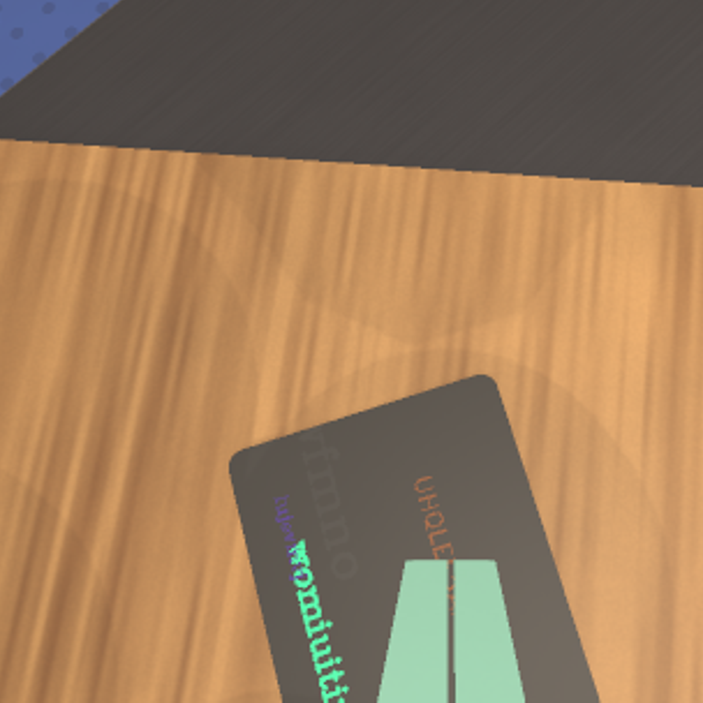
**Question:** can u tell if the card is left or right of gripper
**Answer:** Left.

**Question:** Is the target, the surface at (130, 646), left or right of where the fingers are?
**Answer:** Left.

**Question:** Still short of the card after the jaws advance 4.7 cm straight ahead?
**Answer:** Yes.

